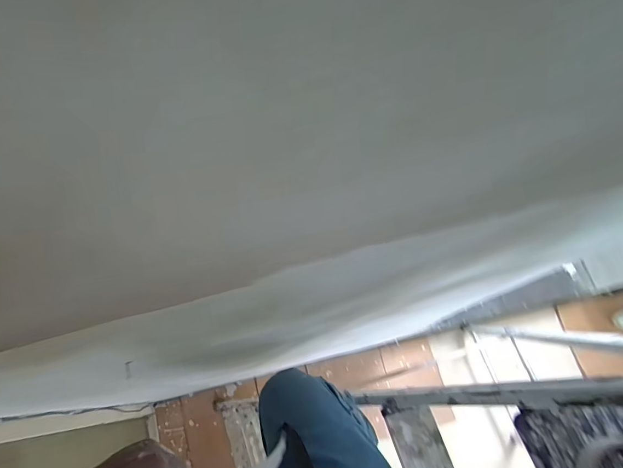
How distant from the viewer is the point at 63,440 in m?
1.54

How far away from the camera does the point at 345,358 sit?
2024 millimetres

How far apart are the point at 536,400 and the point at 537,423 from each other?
3.7cm

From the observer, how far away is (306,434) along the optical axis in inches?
23.54

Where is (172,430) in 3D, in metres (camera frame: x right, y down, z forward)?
(-0.687, 0.968, 1.789)

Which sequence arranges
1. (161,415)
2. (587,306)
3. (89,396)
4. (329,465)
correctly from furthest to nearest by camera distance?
1. (587,306)
2. (161,415)
3. (89,396)
4. (329,465)

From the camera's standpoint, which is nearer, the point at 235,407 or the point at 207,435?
the point at 235,407

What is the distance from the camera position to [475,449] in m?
1.91

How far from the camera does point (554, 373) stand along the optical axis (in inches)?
50.97

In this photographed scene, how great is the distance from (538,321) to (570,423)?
1833 mm

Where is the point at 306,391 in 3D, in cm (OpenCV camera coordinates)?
(-1.3, 28.3, 68.5)

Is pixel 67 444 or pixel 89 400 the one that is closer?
pixel 89 400

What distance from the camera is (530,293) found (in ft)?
6.68

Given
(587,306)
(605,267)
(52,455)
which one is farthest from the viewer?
(587,306)

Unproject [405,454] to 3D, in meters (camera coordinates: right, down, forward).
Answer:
(0.161, 0.395, 0.701)

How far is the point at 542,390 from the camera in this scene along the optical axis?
49.9 centimetres

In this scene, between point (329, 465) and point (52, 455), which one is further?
point (52, 455)

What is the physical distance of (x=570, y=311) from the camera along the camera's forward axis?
7.689ft

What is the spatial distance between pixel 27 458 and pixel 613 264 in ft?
8.81

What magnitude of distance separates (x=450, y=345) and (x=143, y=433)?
1.64 m

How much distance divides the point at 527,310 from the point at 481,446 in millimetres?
686

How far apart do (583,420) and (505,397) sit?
88 mm

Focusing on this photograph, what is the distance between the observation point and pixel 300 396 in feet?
2.21
